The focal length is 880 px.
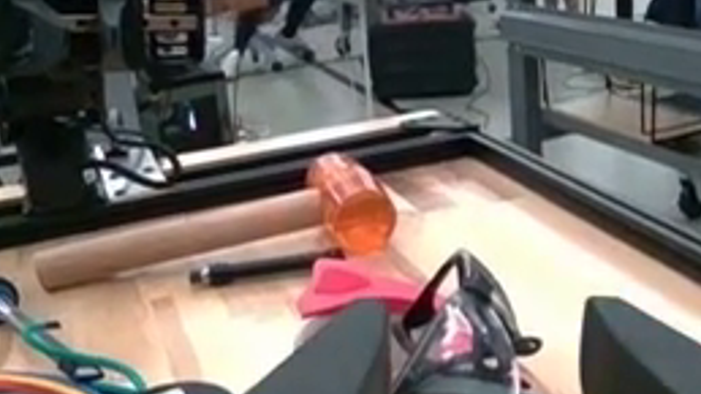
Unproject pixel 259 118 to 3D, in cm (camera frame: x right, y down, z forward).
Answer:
(-39.3, -34.6, 390.3)

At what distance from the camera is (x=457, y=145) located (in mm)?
829

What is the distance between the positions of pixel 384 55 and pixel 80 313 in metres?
3.71

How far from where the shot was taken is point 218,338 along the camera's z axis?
53.8cm

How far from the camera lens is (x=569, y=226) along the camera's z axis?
25.44 inches

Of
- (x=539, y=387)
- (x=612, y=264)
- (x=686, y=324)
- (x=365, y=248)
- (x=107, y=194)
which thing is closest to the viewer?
(x=539, y=387)

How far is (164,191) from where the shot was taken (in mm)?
759

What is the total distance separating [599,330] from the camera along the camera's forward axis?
97 mm

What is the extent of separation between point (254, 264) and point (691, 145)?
1.52 meters

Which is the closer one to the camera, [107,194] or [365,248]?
[365,248]

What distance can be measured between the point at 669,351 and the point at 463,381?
239mm

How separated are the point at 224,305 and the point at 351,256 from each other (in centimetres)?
10.2

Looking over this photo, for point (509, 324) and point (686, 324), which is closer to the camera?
point (509, 324)

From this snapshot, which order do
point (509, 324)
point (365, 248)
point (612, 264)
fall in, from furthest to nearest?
point (365, 248), point (612, 264), point (509, 324)

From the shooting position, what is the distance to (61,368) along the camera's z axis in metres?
0.51

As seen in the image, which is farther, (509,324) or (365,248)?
(365,248)

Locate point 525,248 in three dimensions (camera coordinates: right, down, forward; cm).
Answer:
(12.4, 3.6, 61.8)

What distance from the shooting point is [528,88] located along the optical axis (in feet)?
7.30

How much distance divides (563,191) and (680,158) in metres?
1.25

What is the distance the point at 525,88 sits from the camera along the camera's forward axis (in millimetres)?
2228

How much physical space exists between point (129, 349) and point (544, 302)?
253 mm

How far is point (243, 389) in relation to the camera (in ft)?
1.58

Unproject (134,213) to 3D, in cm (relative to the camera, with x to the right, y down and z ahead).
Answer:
(-17.8, 1.3, 74.5)
